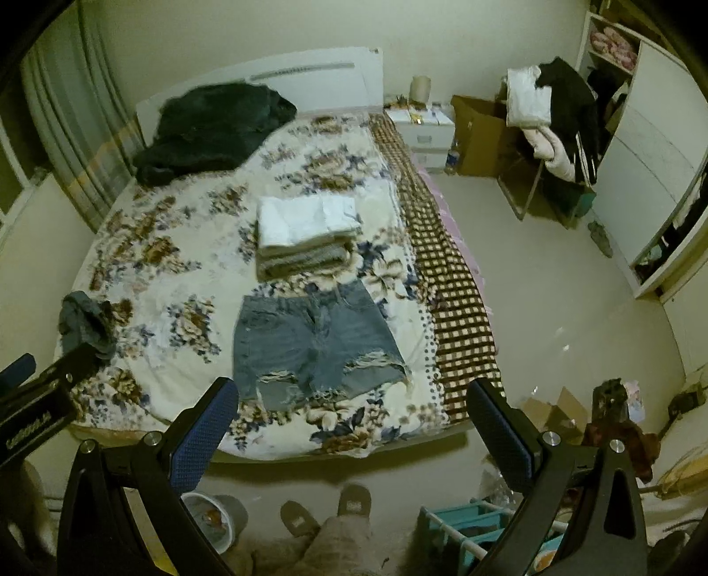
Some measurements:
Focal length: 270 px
pixel x=503, y=306 distance from lens = 1.39 metres
depth at pixel x=473, y=341 = 0.74 metres
camera-to-checked blanket at x=447, y=283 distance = 0.82 metres
depth at pixel x=144, y=254 = 0.91 metres
